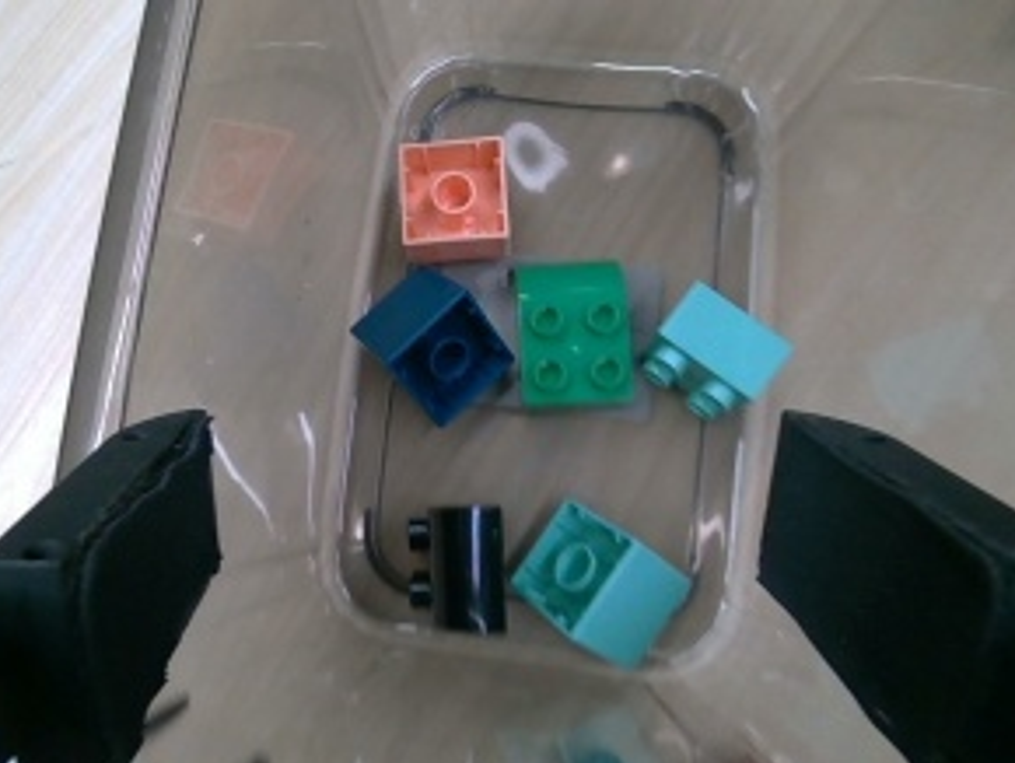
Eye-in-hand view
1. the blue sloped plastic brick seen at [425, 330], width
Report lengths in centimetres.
4.0
